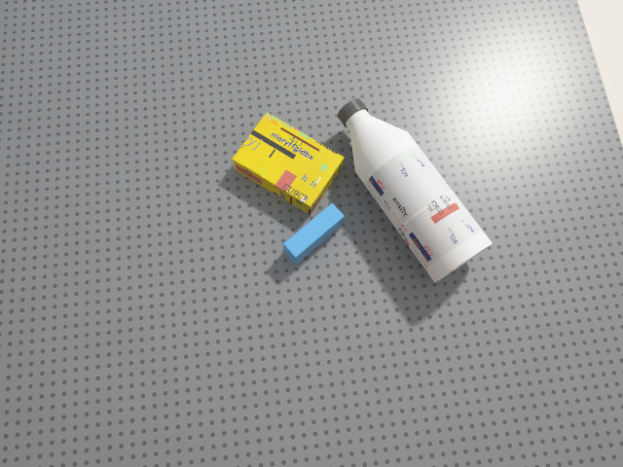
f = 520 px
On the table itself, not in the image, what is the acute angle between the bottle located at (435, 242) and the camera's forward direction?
About 36°
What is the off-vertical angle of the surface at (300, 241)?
About 90°
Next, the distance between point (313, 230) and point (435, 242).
About 12 cm
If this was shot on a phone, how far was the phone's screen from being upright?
About 74°
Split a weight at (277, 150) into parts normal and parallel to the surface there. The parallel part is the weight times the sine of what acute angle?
About 0°
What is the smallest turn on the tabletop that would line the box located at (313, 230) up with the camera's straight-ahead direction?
About 46°
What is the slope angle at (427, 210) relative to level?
About 17°
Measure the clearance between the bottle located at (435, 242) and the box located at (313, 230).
About 4 cm
